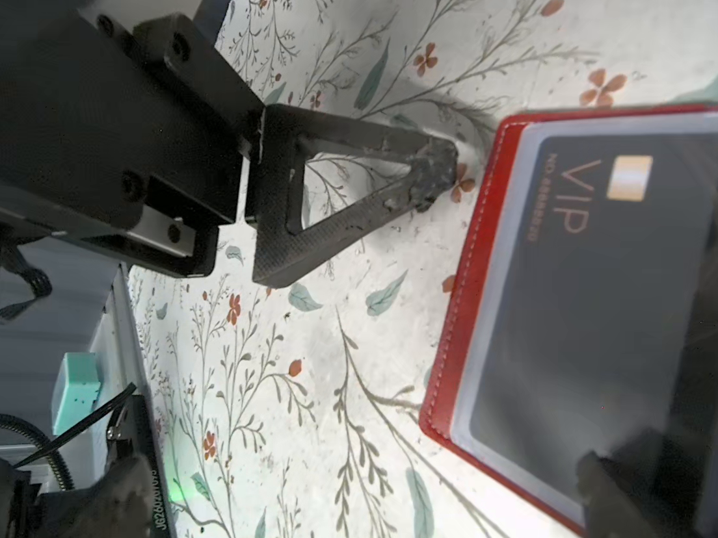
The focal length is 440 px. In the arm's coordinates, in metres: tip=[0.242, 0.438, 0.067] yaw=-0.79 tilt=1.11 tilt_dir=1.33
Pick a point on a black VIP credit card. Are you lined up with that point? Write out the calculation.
Black VIP credit card: pixel (598, 286)
Going straight down, the gripper lands at: (482, 475)
Gap right in the image ≈ 0.041 m
Gap up in the image ≈ 0.041 m
Image right, in the arm's axes = (cos(yaw), sin(yaw)) = (cos(-0.79), sin(-0.79)) = (0.704, -0.710)
Image up, in the arm's axes = (-sin(yaw), cos(yaw)) = (0.710, 0.704)
Move = gap right * image right + gap up * image up = 0.041 * (0.704, -0.710) + 0.041 * (0.710, 0.704) = (0.058, 0.000) m
Target = tip + move = (0.242, 0.438) + (0.058, 0.000) = (0.300, 0.438) m
Length of the move = sqrt(0.058^2 + 0.000^2) = 0.058 m
Lined up (within 0.02 m)? 0.058 >= 0.02, so no
